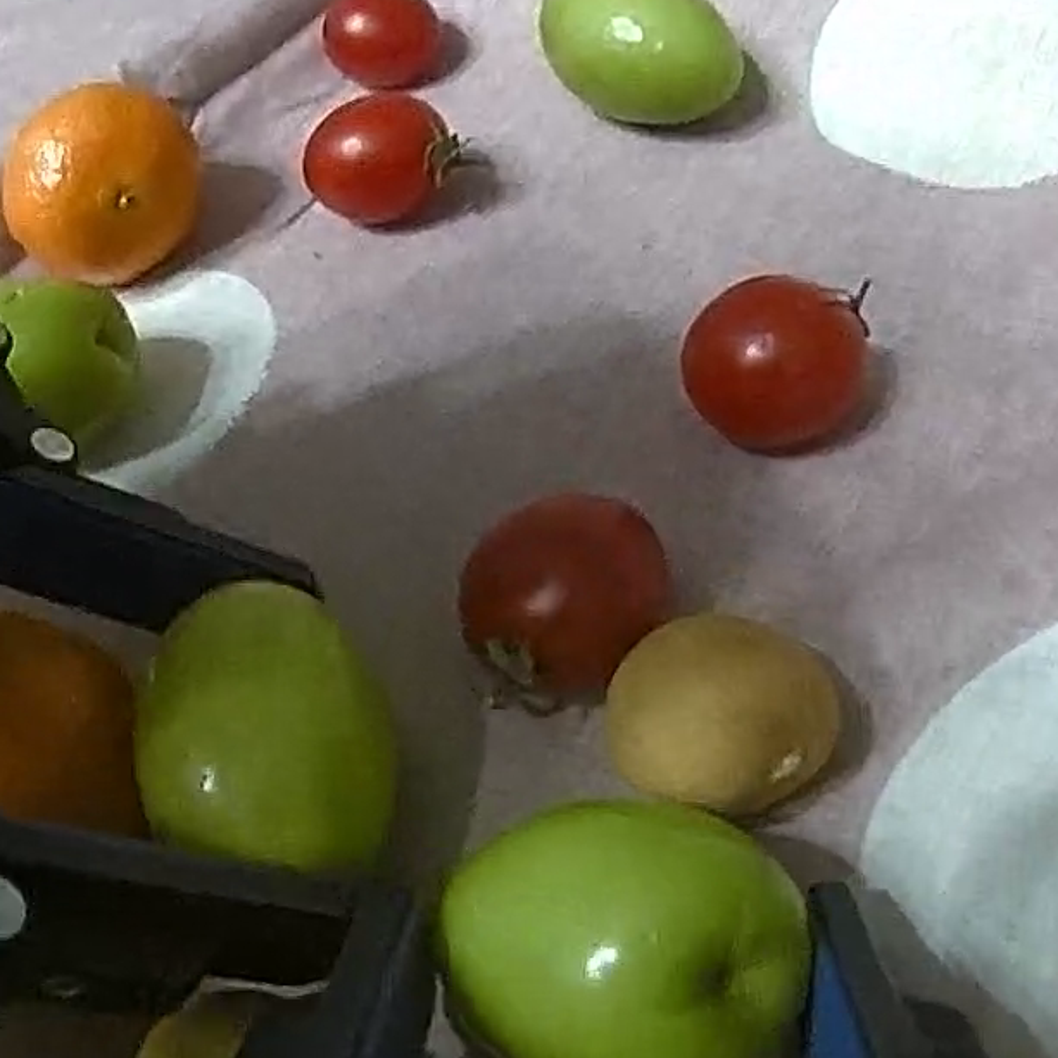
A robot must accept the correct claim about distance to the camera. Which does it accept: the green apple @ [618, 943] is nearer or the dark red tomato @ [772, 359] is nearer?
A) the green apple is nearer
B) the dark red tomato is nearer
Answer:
A) the green apple is nearer
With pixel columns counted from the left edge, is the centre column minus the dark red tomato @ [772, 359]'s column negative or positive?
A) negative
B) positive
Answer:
A) negative
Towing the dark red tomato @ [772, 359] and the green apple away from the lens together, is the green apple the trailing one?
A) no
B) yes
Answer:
B) yes
